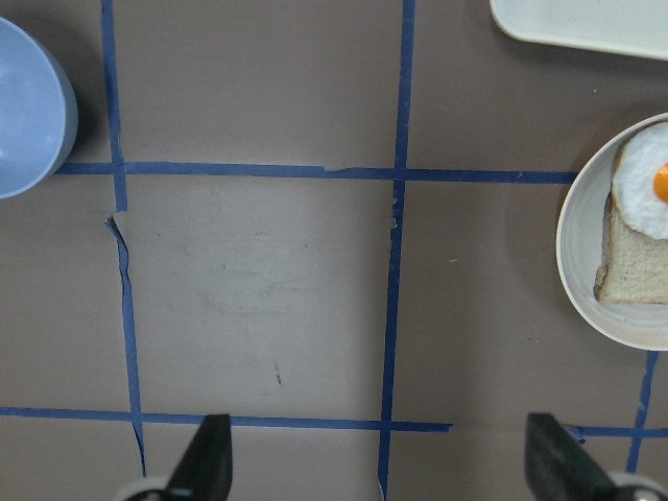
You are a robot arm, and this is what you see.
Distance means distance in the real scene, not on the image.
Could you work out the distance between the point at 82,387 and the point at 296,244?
9.8 inches
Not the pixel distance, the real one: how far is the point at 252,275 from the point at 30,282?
7.9 inches
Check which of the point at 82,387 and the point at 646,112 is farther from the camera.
the point at 82,387
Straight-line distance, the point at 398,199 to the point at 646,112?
8.4 inches
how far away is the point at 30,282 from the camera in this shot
17.2 inches
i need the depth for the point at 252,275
16.9 inches
